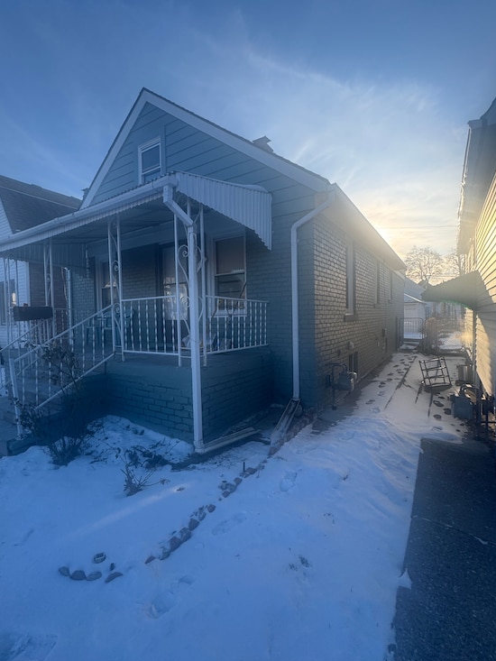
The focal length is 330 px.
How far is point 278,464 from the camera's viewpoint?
4109 millimetres

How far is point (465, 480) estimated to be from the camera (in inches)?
150

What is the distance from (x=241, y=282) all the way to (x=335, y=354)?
2.44m

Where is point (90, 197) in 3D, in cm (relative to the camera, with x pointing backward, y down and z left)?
(-905, -370, 438)

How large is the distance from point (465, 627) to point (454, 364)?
11432 mm

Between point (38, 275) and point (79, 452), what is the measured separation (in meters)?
12.5

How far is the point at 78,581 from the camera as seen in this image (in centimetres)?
244

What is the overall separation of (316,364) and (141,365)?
2.95 m

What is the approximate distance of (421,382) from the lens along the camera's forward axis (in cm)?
871

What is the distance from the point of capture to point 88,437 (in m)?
4.97

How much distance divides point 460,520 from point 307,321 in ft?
11.1

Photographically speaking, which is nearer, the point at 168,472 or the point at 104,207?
the point at 168,472

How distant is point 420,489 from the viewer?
142 inches

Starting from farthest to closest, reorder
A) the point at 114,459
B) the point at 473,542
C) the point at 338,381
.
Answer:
the point at 338,381
the point at 114,459
the point at 473,542

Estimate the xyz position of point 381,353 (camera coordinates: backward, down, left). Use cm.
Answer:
(-1200, 81, -484)

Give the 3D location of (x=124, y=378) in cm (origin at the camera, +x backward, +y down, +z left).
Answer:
(-543, 79, 206)

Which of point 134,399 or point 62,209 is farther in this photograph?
point 62,209

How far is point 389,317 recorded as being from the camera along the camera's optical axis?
46.1ft

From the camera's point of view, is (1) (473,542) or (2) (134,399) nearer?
(1) (473,542)

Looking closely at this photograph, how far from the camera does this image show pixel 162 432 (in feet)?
16.2

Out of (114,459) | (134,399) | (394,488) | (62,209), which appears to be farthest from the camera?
(62,209)

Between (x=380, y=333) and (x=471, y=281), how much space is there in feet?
15.1

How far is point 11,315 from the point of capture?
6.97 m
